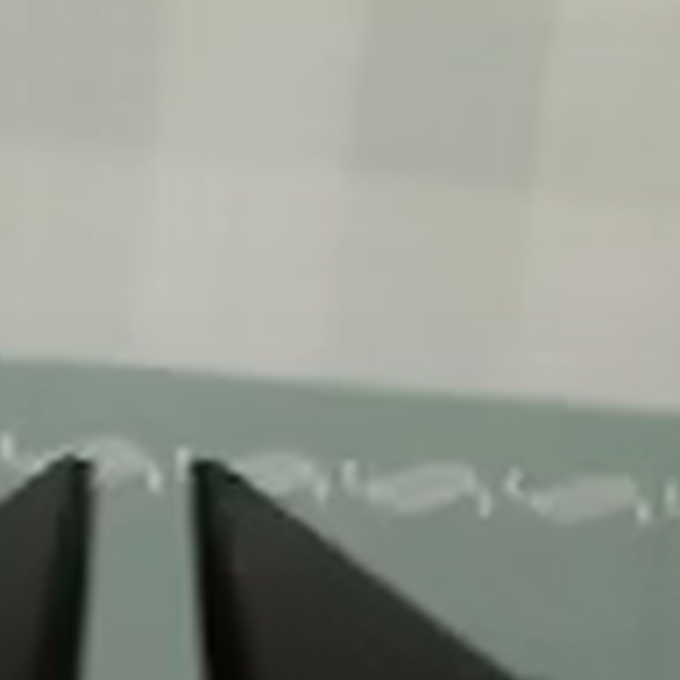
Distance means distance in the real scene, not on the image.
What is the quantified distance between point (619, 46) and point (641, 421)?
0.078m

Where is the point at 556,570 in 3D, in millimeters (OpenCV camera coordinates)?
(44, 48, 362)

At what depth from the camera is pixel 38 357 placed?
1.064 ft

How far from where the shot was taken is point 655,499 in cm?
36.5

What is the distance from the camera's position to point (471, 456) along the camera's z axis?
0.352 m

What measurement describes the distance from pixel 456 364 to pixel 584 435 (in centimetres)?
3.2

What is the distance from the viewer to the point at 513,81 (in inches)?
13.29

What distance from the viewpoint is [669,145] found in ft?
1.144

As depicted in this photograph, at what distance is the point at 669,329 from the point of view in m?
0.358

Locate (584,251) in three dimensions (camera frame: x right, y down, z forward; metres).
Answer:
(0.049, -0.018, 0.349)

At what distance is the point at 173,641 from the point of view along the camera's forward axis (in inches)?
13.48

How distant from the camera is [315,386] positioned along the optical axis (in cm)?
34.0

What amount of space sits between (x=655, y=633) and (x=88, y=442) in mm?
129

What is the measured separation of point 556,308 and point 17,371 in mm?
109

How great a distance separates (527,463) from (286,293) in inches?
2.48

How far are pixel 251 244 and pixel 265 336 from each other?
0.73 inches

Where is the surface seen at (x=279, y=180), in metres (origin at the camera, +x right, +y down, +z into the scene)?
(-0.012, -0.031, 0.330)

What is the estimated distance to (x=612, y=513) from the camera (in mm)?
363
